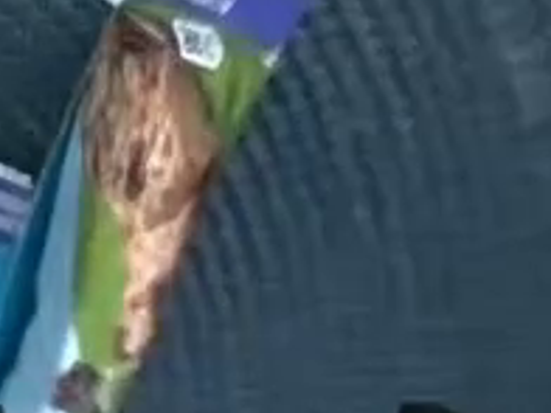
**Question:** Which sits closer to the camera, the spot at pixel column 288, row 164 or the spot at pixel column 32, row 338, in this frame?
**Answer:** It looks like the spot at pixel column 32, row 338 is nearer.

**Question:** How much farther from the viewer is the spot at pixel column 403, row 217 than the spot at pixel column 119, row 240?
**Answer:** Just about 0.036 m.

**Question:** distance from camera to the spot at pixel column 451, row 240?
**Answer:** About 0.176 m from the camera.

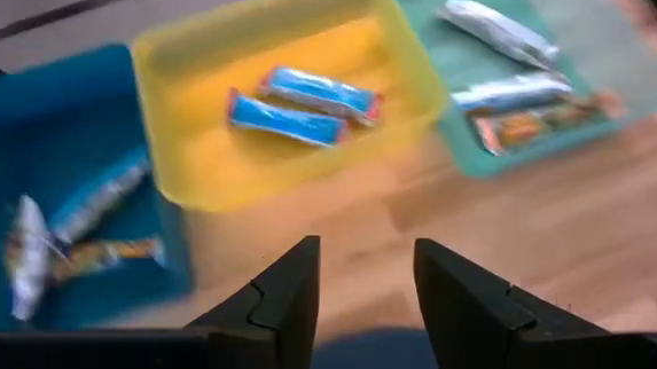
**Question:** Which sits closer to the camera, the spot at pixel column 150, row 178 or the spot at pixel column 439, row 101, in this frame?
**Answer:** It looks like the spot at pixel column 439, row 101 is nearer.

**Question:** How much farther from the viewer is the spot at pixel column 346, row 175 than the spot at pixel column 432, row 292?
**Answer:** Just about 0.279 m.

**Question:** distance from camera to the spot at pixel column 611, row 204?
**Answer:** About 0.339 m from the camera.

